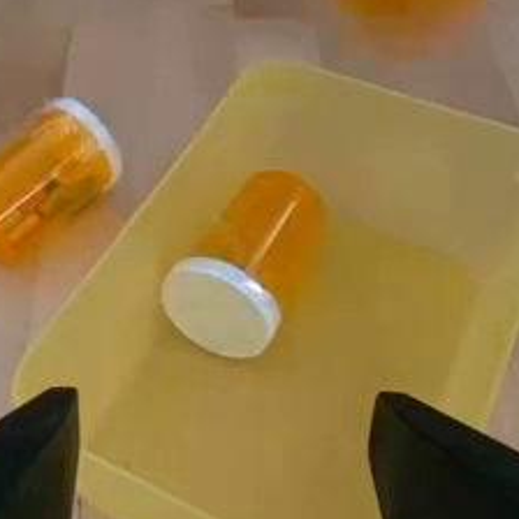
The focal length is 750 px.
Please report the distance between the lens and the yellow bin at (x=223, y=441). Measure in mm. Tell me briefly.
The camera is separated from the yellow bin at (x=223, y=441) by 277 mm.

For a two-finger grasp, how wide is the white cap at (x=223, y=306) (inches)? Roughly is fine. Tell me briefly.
A gripper closing on the white cap at (x=223, y=306) needs an opening of about 2 in.

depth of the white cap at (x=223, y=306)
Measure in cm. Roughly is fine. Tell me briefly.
The depth of the white cap at (x=223, y=306) is 28 cm.

